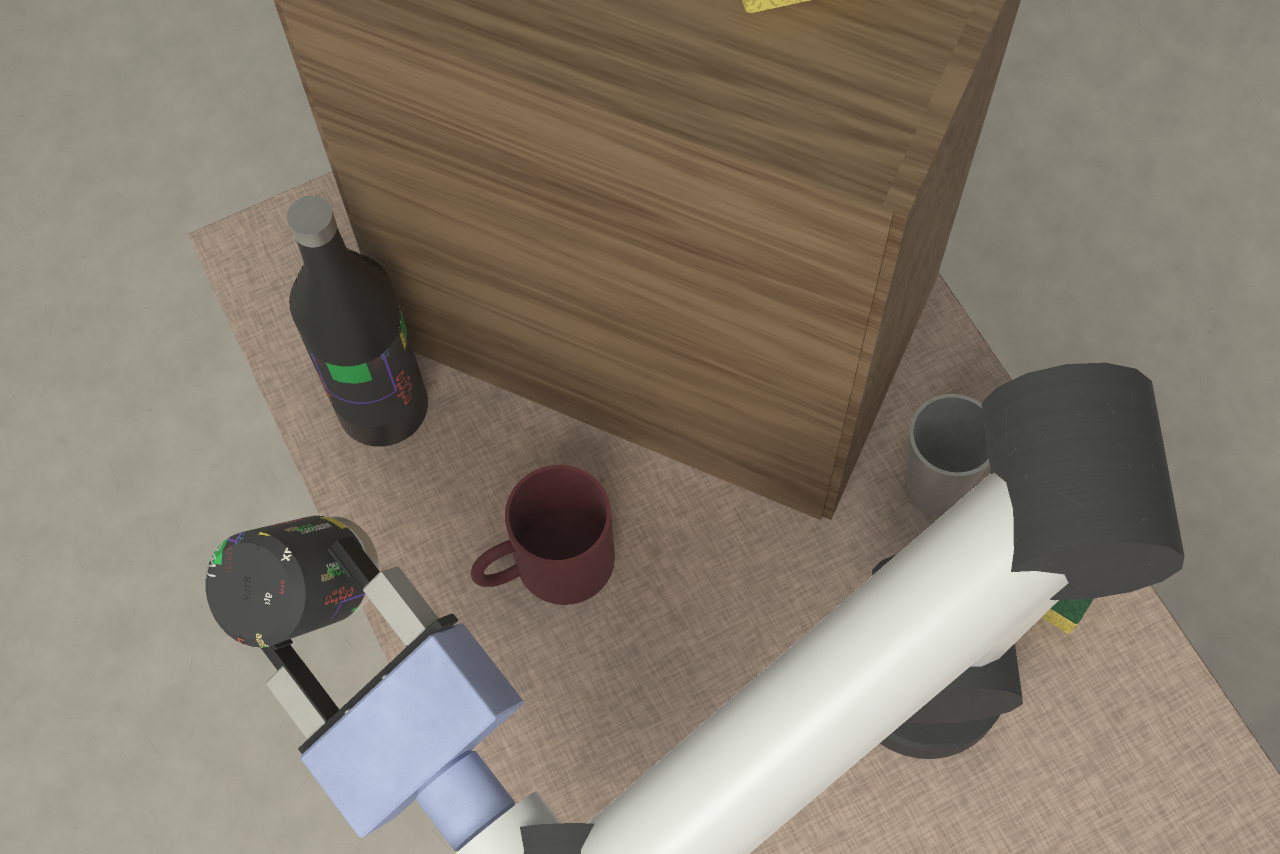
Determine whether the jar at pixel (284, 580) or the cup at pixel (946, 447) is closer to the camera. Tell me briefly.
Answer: The jar, I think.
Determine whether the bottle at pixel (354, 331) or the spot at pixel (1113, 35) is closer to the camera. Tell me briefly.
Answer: The bottle at pixel (354, 331), I think.
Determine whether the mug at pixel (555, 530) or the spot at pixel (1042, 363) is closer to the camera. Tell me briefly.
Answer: The mug at pixel (555, 530), I think.
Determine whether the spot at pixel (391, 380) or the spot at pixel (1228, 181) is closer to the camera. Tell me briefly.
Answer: The spot at pixel (391, 380), I think.
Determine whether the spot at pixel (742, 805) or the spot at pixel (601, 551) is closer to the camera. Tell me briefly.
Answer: The spot at pixel (742, 805), I think.
